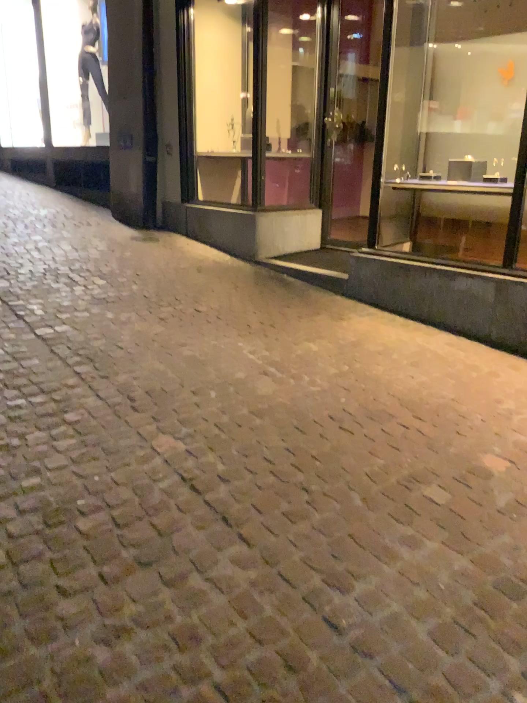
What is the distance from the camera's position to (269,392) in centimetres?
292

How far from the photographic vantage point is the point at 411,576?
1820 millimetres

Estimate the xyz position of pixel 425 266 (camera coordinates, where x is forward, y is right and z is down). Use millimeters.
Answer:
(4145, 1157, -549)

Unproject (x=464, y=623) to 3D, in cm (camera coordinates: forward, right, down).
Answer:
(166, 57, 80)

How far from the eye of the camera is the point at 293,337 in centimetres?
370

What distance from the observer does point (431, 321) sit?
13.5 feet

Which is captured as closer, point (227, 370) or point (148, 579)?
point (148, 579)

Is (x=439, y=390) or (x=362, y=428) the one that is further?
(x=439, y=390)

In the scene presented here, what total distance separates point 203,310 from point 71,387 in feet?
4.73

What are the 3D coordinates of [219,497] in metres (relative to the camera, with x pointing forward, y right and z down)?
(2.13, -0.16, 0.56)

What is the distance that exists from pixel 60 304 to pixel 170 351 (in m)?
1.07

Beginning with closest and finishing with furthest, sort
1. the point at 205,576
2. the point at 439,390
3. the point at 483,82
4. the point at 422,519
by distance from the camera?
the point at 205,576, the point at 422,519, the point at 439,390, the point at 483,82

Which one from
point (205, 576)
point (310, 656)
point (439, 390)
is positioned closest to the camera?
point (310, 656)

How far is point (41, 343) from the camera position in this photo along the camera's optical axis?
3289 millimetres

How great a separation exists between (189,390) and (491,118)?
3185 mm

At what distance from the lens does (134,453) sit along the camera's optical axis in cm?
235

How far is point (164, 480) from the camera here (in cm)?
219

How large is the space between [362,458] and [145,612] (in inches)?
44.5

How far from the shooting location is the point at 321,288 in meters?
4.86

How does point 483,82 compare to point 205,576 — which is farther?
point 483,82

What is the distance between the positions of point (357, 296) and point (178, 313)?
147 cm

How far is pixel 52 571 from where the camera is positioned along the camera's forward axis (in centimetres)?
171

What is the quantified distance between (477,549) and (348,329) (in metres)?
2.13
